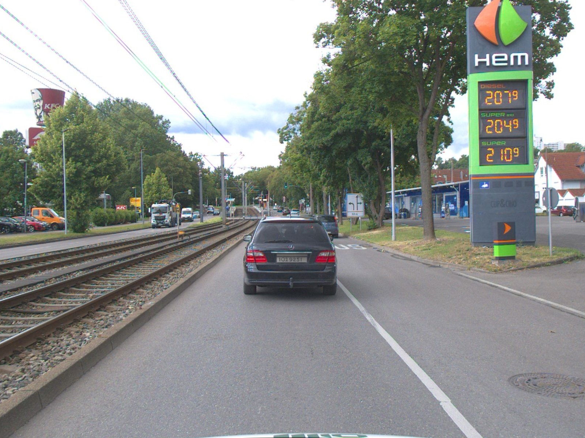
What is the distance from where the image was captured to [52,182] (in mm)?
51048

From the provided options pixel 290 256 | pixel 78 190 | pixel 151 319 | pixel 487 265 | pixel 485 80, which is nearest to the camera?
pixel 151 319

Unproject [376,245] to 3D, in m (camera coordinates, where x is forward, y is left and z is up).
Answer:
(27.88, -3.96, -1.19)

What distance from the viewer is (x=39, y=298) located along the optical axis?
34.6 ft

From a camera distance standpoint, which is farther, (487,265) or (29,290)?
(487,265)

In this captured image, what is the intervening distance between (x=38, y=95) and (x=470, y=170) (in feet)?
183

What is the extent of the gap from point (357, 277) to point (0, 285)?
827 cm

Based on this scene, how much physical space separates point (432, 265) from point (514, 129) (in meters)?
5.29

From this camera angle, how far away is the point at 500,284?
513 inches

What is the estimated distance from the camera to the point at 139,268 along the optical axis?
17062mm

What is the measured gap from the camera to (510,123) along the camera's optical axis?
19.3 metres

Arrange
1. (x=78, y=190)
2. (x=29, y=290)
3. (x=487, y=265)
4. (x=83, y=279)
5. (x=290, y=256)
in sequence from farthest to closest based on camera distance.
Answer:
(x=78, y=190)
(x=487, y=265)
(x=83, y=279)
(x=29, y=290)
(x=290, y=256)

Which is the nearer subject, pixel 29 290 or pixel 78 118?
pixel 29 290

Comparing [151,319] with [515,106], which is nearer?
[151,319]

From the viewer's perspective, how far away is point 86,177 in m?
50.2

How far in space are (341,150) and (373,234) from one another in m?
9.27

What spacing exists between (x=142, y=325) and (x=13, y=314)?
2545 mm

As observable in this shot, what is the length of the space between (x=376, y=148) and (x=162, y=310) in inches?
1221

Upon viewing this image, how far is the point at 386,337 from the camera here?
24.8ft

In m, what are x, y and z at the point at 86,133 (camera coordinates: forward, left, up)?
(50.94, 17.83, 7.07)

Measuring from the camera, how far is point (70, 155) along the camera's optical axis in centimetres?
5112

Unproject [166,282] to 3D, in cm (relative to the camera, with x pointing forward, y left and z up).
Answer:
(1254, 267, -129)

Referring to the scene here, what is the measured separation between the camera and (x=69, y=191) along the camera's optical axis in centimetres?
5099
